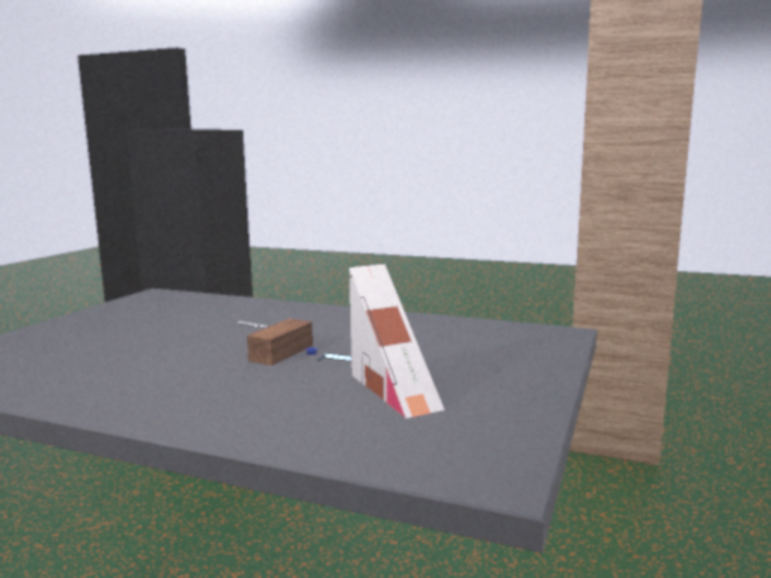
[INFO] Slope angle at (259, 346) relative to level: 89 degrees
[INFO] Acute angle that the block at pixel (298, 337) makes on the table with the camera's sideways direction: 62 degrees
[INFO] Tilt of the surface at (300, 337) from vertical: 1 degree
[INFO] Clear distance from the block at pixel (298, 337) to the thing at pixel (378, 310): 10.8 cm
